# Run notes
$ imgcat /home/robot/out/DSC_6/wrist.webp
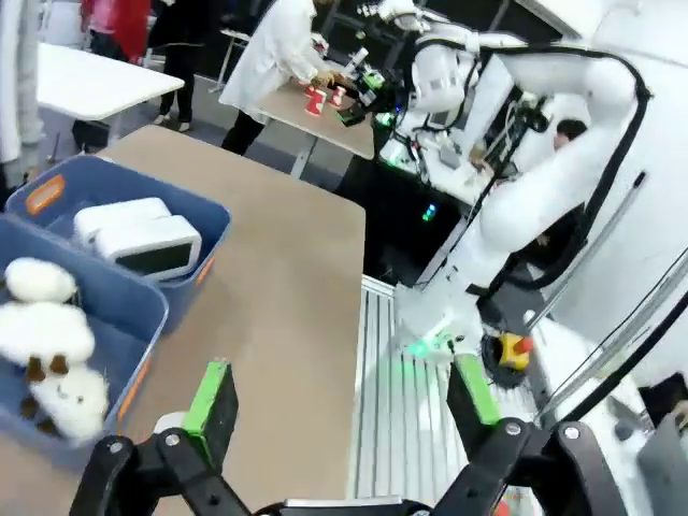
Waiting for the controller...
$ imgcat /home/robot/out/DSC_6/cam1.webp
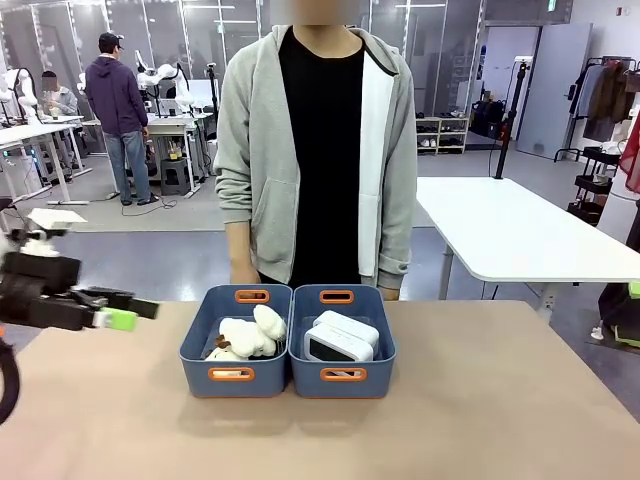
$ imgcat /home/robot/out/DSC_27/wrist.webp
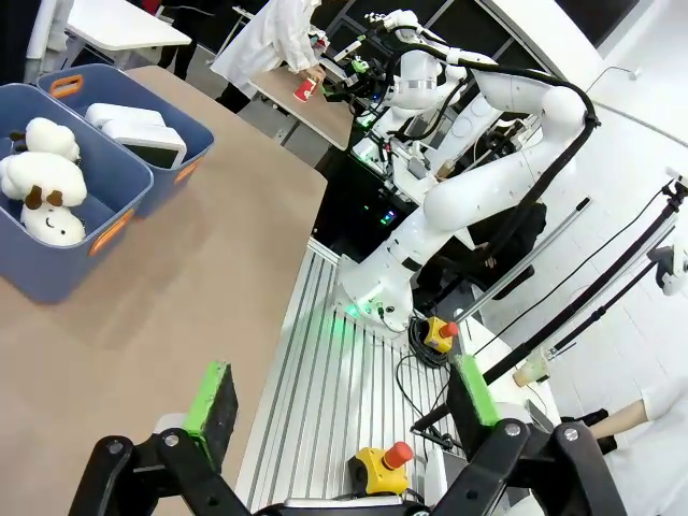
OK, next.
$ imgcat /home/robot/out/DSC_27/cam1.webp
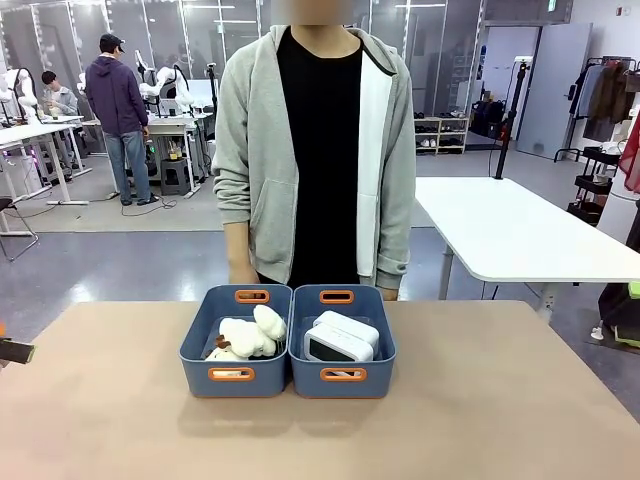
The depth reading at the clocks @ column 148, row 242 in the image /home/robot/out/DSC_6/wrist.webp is forty-two centimetres.
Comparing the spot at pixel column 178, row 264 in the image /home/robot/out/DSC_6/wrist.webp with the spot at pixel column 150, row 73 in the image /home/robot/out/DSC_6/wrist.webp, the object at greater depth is the spot at pixel column 150, row 73 in the image /home/robot/out/DSC_6/wrist.webp.
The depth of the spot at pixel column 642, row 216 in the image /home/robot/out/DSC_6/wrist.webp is two hundred nine centimetres.
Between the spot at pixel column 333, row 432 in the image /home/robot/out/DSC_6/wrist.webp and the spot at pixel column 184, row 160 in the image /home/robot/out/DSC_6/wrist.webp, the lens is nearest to the spot at pixel column 333, row 432 in the image /home/robot/out/DSC_6/wrist.webp.
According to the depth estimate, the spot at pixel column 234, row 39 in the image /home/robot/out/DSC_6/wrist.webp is three hundred fifty-four centimetres from the camera.
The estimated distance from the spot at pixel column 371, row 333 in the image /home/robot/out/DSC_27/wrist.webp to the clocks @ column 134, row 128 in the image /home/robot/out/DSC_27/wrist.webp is sixty-nine centimetres.
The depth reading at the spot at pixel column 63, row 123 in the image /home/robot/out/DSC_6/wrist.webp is one hundred ninety-two centimetres.
